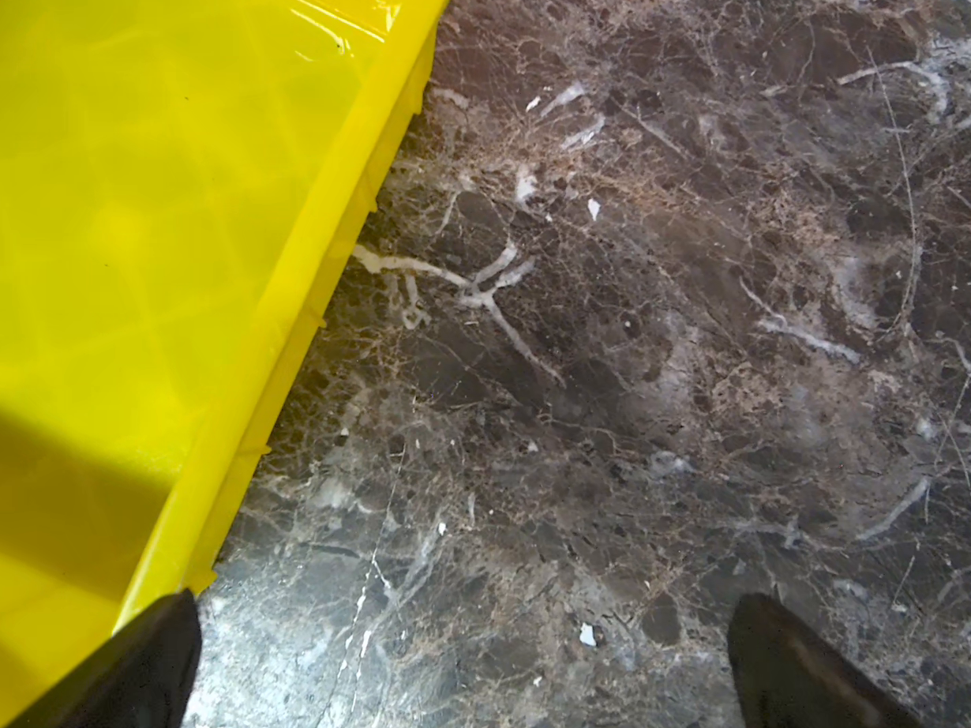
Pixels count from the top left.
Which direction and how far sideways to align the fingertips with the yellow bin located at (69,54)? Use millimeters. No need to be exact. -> Left 146mm
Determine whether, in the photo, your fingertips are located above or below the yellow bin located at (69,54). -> Below
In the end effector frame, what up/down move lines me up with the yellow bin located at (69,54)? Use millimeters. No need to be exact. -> Up 79mm
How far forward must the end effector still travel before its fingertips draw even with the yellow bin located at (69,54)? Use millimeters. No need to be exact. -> 151mm
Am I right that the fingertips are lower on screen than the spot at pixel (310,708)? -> No
